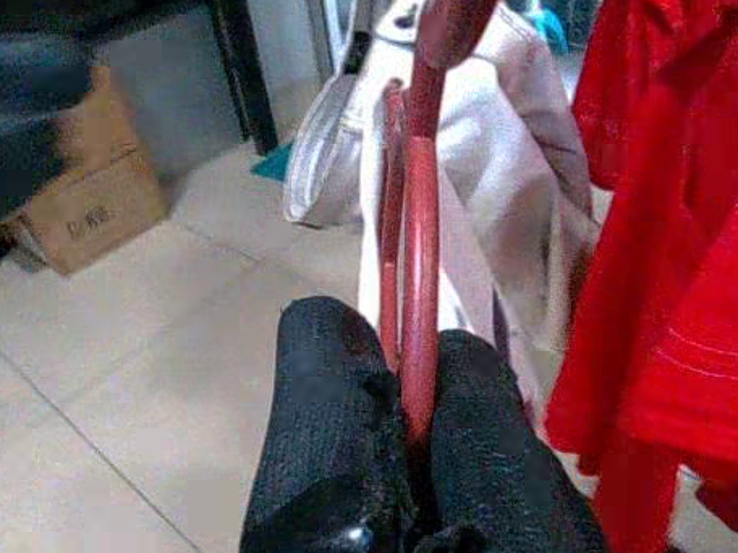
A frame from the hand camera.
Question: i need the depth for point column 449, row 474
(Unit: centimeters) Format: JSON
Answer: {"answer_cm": 6.4}

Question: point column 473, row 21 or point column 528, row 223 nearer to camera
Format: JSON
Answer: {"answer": "point column 473, row 21"}

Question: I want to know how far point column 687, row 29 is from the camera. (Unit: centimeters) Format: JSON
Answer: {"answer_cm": 43.4}

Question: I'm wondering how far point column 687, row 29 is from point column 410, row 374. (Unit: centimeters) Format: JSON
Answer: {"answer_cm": 44.6}

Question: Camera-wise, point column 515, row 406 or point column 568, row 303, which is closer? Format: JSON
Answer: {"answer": "point column 515, row 406"}

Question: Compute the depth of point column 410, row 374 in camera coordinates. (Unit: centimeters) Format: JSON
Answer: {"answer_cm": 7.5}

